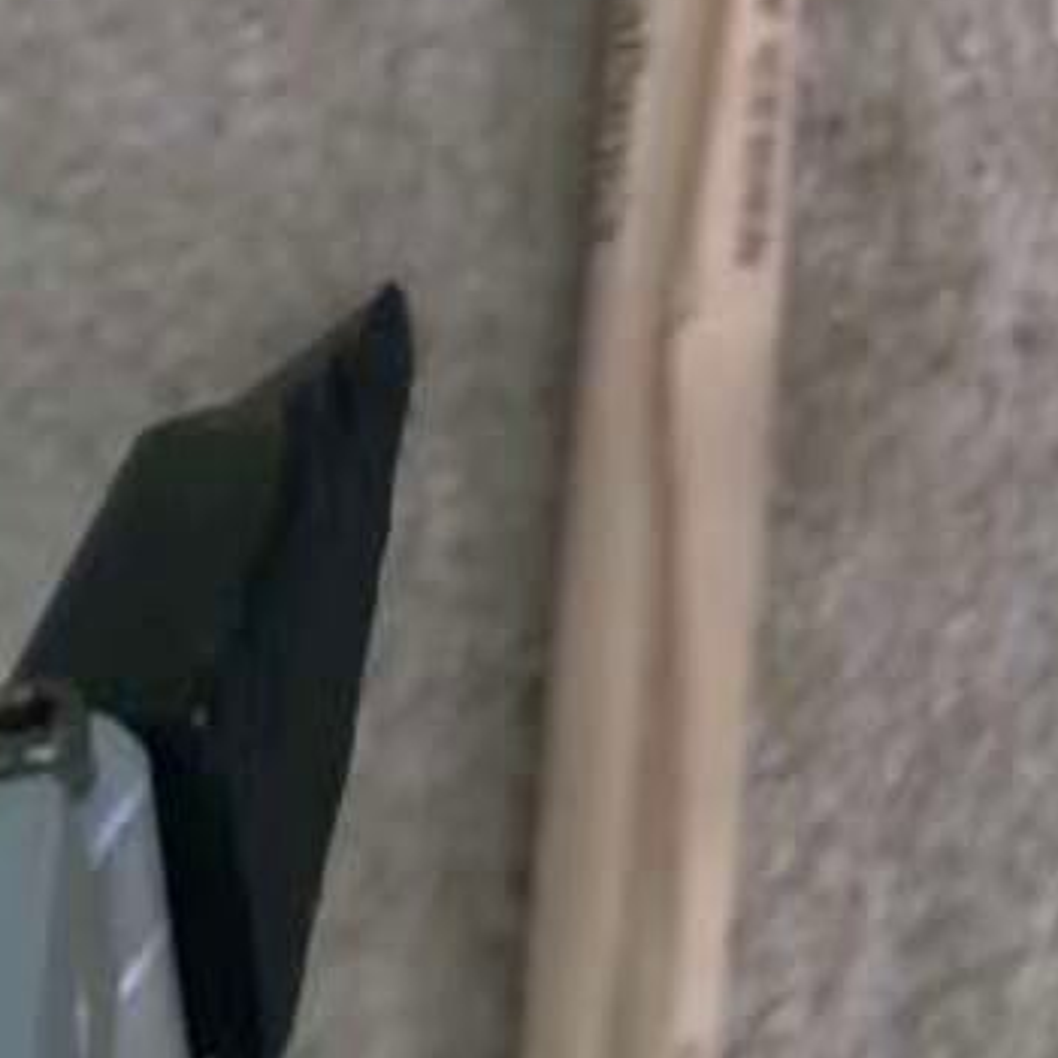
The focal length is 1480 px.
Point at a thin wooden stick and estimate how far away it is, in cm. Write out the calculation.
Pixel: (684, 473)
Edge pixels: (580, 335), (779, 350)
Size in pixels = sqrt((779 - 580)^2 + (350 - 335)^2) = 200 px
Actual size: about 1.7 cm
Depth = focal length * actual size / size in pixels = 1480 * 1.7 / 200 = 12.6 cm
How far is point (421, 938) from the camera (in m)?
0.120
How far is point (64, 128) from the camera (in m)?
0.122
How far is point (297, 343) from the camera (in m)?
0.124
